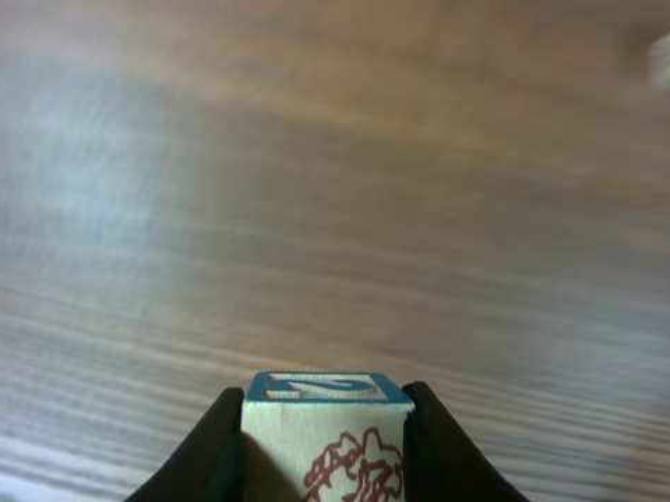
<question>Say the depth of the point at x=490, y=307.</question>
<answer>Close to 10.4 in.</answer>
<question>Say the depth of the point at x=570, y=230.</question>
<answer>Close to 10.8 in.</answer>
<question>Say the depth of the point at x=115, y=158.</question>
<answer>Close to 9.6 in.</answer>
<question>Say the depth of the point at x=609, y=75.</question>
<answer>Close to 11.2 in.</answer>
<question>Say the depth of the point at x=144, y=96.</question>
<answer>Close to 9.7 in.</answer>
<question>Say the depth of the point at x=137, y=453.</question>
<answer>Close to 9.3 in.</answer>
